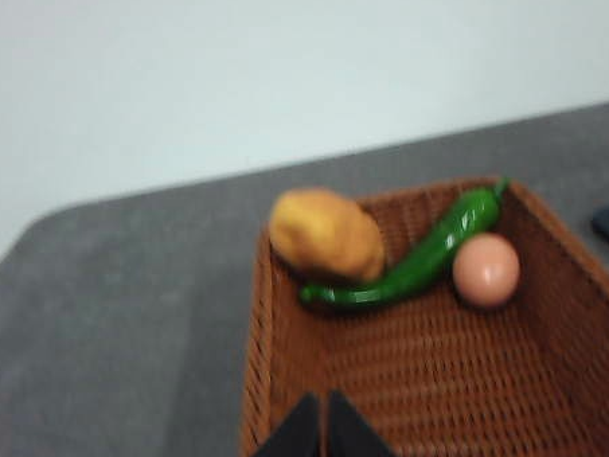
Q1. The small pink ball — how wide is it in reality?
[A] 1.4cm
[B] 2.4cm
[C] 4.2cm
A1. [C]

Q2. How far does the camera sit from the wicker basket?
[A] 32.6cm
[B] 16.7cm
A2. [A]

Q3. Please report the distance between the lens and the green pepper.
[A] 136.9cm
[B] 42.1cm
[C] 75.9cm
A3. [B]

Q4. Checking: how far is the green pepper at pixel (414, 257) from the small pink ball at pixel (487, 270)?
[A] 9.6cm
[B] 3.2cm
[C] 5.5cm
[D] 1.8cm
A4. [C]

